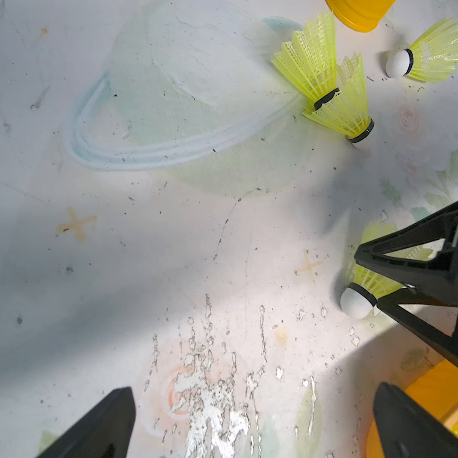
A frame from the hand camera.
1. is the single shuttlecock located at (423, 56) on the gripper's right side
Yes
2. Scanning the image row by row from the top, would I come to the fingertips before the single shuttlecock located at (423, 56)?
No
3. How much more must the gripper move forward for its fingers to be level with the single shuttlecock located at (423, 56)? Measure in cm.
30.6cm
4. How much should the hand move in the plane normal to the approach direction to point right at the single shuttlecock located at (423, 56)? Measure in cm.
20.3cm right; 13.8cm up
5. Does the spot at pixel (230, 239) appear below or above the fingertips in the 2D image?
Above
